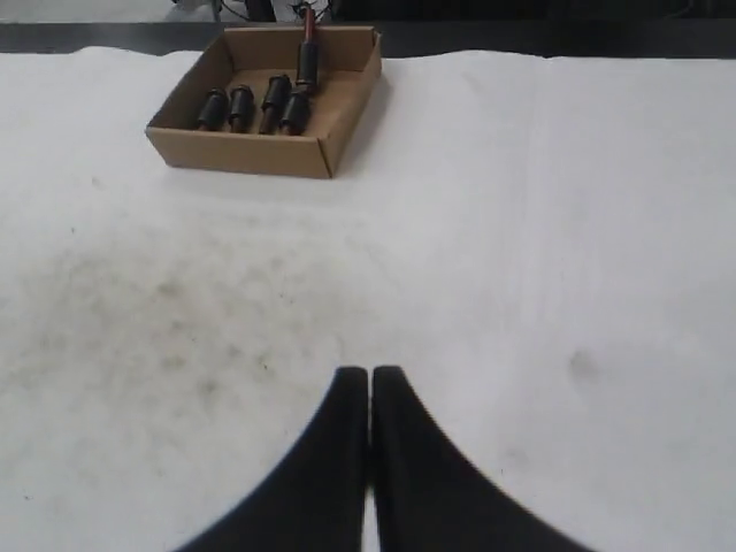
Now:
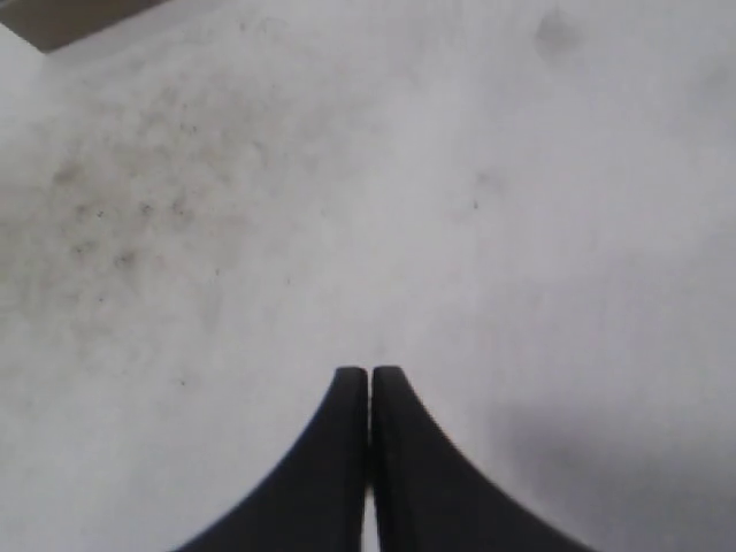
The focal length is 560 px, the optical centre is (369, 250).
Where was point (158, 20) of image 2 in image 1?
[279, 191]
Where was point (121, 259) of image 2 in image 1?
[204, 386]
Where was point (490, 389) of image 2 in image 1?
out of view
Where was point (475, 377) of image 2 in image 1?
out of view
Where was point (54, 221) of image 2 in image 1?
[150, 326]
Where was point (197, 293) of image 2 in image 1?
[263, 443]
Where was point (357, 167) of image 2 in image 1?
hidden
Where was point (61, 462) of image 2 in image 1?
[115, 547]
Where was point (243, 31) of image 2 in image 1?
[347, 237]
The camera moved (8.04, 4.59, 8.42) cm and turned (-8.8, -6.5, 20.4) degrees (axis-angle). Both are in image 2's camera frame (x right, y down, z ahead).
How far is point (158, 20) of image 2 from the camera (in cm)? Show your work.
Same point in image 1: (279, 191)
Lens distortion: small
Without the rotation = (279, 191) rotated by (8.8, 6.5, -20.4) degrees = (310, 130)
Parallax in x = 310 - 158 = 152 px
Pixels from centre = 310 - 369 = -59 px
Depth = (focal length · move right - pixels from centre · move ahead) / parallax = (560 · 8.04 - (-59) · 8.42) / 152 = (4502.4 - (-496.78)) / 152 = 4999.18 / 152 = 32.9 cm
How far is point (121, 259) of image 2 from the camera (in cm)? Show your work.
Same point in image 1: (204, 386)
Lens distortion: small
Without the rotation = (204, 386) rotated by (8.8, 6.5, -20.4) degrees = (313, 332)
Parallax in x = 313 - 121 = 192 px
Pixels from centre = 313 - 369 = -56 px
Depth = (focal length · move right - pixels from centre · move ahead) / parallax = (560 · 8.04 - (-56) · 8.42) / 192 = (4502.4 - (-471.52)) / 192 = 4973.92 / 192 = 25.9 cm
